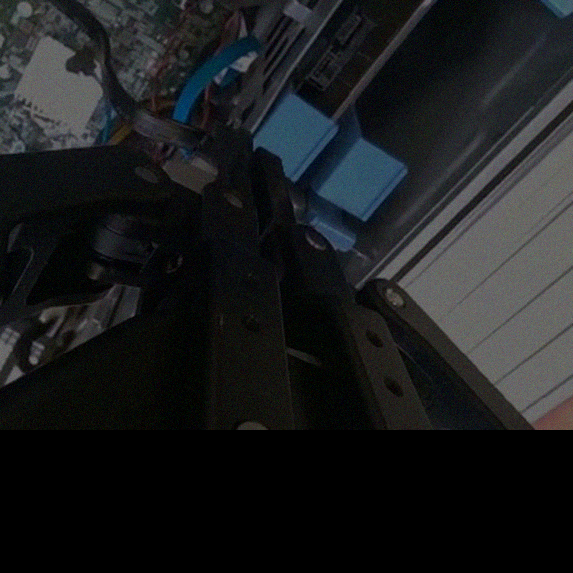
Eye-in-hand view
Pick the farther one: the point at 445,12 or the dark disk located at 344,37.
point at 445,12
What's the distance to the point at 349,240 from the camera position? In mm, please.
216
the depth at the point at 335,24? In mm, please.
192
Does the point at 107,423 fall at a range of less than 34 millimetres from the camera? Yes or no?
no
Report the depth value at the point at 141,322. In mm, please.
84
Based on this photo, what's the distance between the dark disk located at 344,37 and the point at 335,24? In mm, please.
7
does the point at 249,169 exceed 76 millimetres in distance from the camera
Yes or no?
yes
